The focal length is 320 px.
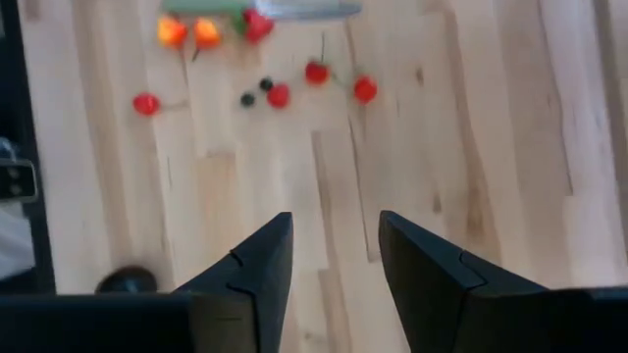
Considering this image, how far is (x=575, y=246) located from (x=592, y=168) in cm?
8.8

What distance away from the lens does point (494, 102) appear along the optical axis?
0.348m

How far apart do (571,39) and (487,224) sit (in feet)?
0.726

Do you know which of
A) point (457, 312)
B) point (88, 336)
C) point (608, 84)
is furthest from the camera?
point (608, 84)

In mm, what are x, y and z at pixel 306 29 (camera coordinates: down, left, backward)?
(-163, 6, -354)

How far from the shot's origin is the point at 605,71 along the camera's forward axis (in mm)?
344

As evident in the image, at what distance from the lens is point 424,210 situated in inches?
13.84

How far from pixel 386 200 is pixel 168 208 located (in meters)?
0.244

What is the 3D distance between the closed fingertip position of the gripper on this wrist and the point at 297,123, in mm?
259

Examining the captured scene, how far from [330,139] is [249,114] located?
0.094 metres

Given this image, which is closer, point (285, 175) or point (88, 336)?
point (88, 336)

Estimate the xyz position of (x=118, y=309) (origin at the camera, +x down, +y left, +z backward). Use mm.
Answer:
(15, 22, -35)

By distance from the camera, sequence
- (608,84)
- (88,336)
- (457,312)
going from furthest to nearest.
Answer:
1. (608,84)
2. (457,312)
3. (88,336)

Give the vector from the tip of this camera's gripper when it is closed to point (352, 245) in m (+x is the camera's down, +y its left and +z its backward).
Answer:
(0.058, -0.034, -0.245)

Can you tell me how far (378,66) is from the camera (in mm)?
352

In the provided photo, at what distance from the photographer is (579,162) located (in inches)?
13.60

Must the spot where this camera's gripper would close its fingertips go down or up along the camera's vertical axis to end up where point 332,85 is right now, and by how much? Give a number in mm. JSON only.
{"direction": "up", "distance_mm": 119}

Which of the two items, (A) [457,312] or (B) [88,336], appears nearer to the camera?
(B) [88,336]

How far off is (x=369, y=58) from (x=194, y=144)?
21.7cm

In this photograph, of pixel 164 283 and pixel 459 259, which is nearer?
pixel 459 259

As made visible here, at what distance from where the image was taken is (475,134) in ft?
1.146

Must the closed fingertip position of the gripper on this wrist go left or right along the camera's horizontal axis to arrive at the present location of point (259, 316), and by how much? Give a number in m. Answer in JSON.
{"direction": "left", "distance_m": 0.021}

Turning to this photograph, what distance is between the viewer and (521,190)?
34.8 cm

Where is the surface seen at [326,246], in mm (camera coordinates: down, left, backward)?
(78, -16, -355)

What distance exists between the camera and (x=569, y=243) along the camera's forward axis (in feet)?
1.135

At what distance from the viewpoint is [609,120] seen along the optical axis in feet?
1.129

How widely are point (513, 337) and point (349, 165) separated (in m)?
0.307
